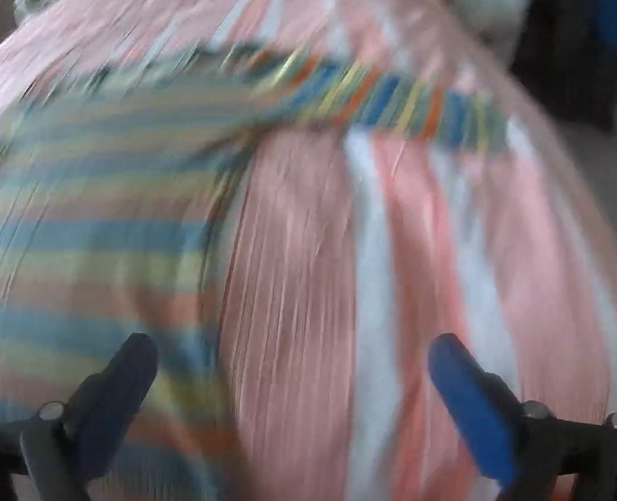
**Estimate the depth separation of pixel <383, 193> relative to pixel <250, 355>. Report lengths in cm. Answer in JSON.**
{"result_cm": 7.6}

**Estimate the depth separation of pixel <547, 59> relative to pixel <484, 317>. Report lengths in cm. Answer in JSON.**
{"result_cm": 105.2}

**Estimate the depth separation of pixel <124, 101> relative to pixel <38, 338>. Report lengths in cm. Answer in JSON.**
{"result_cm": 17.4}

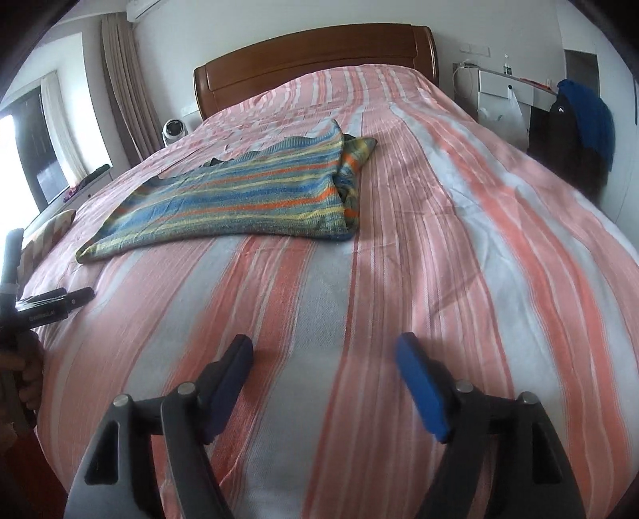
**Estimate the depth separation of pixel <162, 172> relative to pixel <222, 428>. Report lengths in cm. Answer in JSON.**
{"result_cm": 39.3}

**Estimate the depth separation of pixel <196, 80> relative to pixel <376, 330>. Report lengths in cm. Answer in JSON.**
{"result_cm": 123.6}

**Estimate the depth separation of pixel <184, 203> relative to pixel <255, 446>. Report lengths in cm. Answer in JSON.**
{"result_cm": 17.4}

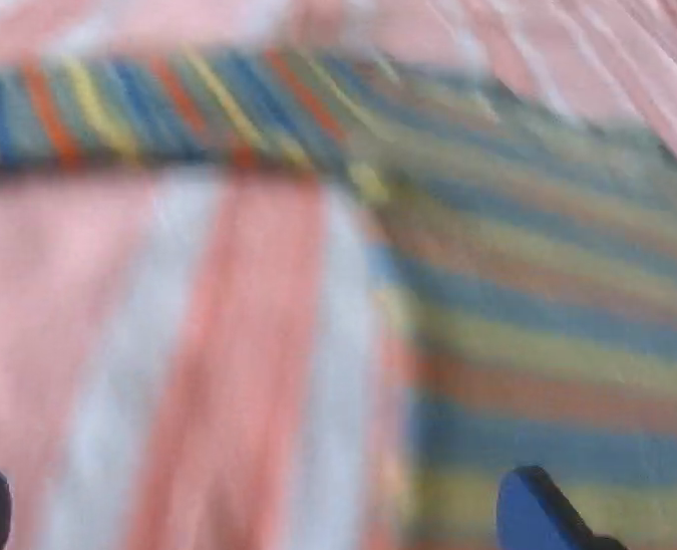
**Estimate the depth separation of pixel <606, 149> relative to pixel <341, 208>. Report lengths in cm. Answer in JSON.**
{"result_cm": 17.8}

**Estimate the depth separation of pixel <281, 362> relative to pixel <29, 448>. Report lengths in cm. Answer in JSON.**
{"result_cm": 5.5}

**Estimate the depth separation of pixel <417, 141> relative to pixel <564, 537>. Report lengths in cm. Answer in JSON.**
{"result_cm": 29.9}

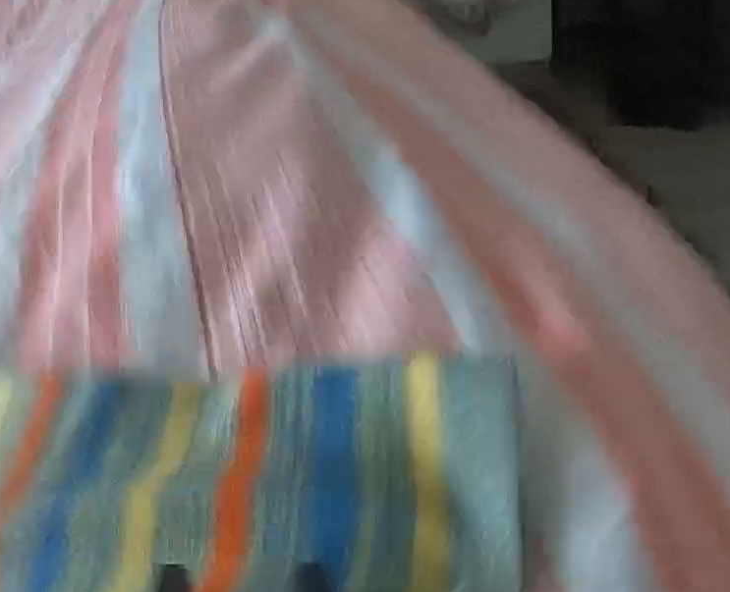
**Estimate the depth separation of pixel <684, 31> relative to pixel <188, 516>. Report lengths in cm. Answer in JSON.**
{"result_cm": 114.3}

